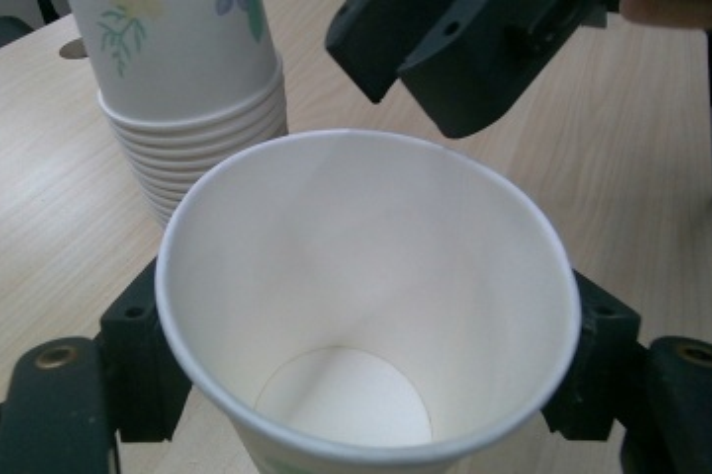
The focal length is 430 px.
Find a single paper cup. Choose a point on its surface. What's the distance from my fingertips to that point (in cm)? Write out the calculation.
Where the fingertips would meet: at (343, 265), depth: about 11.4 cm
Single paper cup: at (366, 316), depth: about 11.7 cm
Ahead = object depth - fingertip depth = 11.7 - 11.4 = 0.3 cm
Right of the fingertips: about 0.7 cm
Down from the fingertips: about 1.4 cm
Straight-line distance = sqrt(ahead^2 + right^2 + down^2) = sqrt(0.3^2 + 0.7^2 + 1.4^2) = 1.6 cm
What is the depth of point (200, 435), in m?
0.178
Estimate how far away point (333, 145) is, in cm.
8.7
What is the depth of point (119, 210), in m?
0.268
